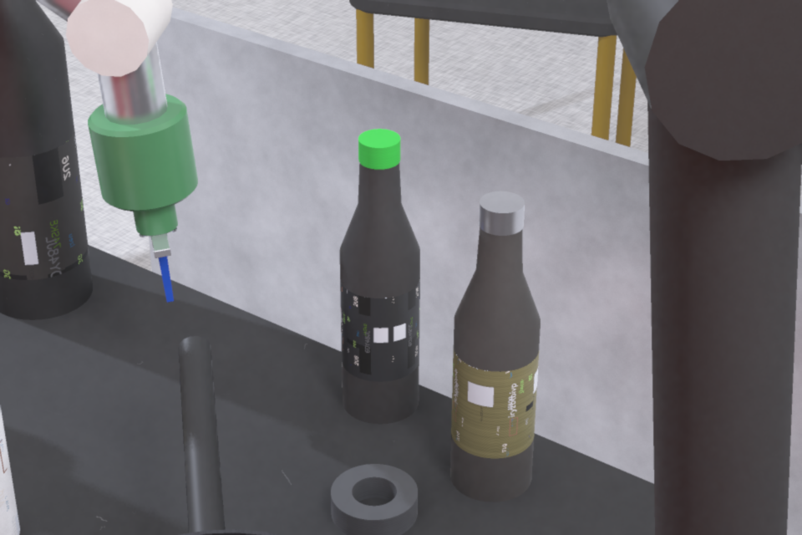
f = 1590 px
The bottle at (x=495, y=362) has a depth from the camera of 109 cm.
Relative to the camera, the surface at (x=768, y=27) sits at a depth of 48 cm.
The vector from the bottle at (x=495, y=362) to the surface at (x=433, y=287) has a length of 42 cm.
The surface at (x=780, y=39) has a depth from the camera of 48 cm.
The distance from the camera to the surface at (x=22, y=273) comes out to 133 cm.
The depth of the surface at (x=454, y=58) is 337 cm.
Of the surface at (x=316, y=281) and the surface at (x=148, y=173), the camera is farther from the surface at (x=316, y=281).
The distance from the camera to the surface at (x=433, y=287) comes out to 150 cm.
